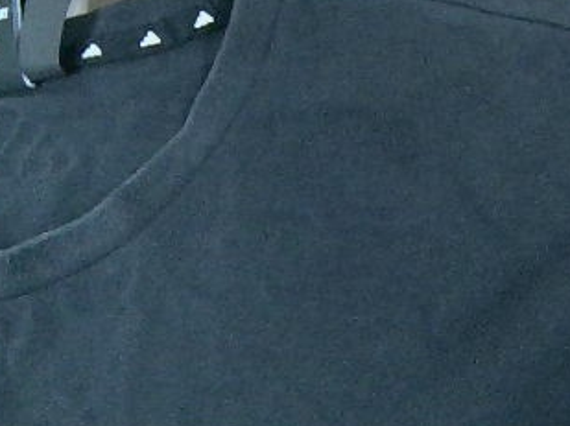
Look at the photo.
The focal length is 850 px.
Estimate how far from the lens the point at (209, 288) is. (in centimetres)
approximately 26.6 centimetres

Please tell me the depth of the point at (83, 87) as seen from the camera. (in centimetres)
approximately 30.3 centimetres

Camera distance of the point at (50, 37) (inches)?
approximately 11.6 inches

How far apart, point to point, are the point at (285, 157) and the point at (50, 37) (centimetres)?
approximately 9.2 centimetres

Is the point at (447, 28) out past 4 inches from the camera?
yes

